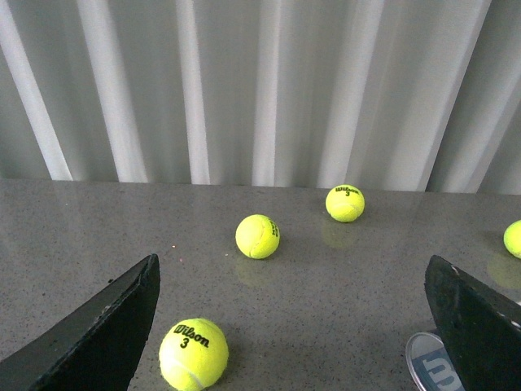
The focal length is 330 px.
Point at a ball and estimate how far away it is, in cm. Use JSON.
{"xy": [194, 346], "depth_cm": 31.1}
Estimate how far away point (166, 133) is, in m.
0.678
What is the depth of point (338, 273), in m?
0.493
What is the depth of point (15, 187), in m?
0.659
